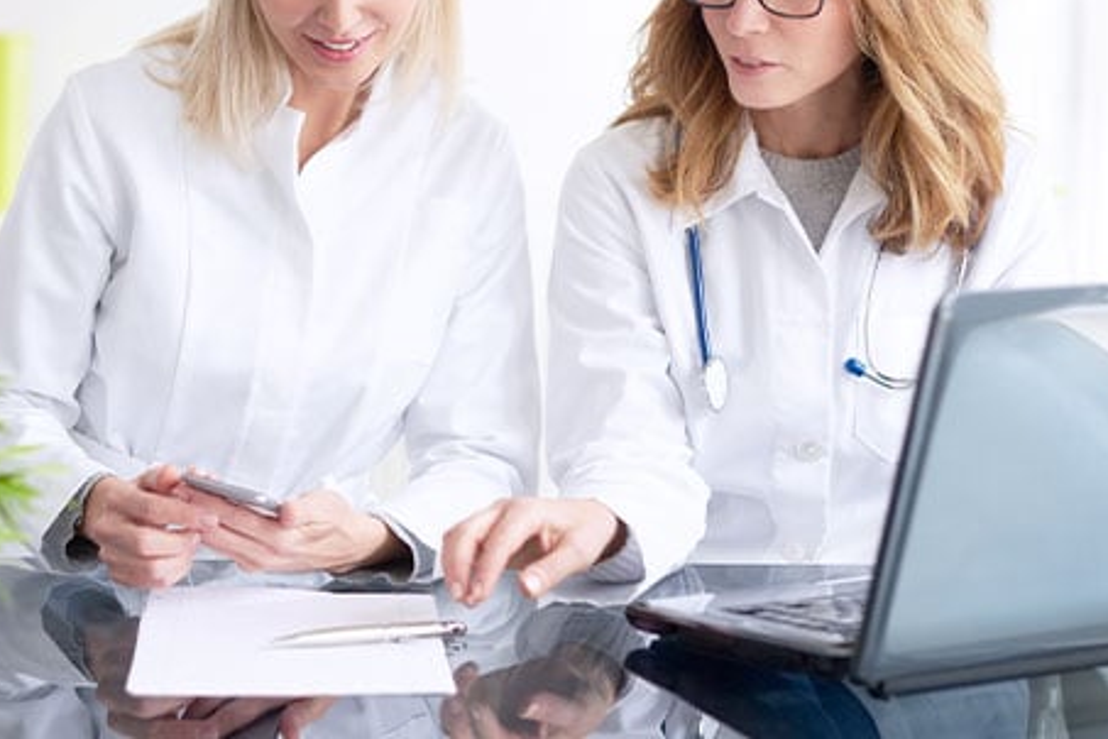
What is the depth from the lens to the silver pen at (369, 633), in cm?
139.1
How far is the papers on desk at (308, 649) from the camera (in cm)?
136.1
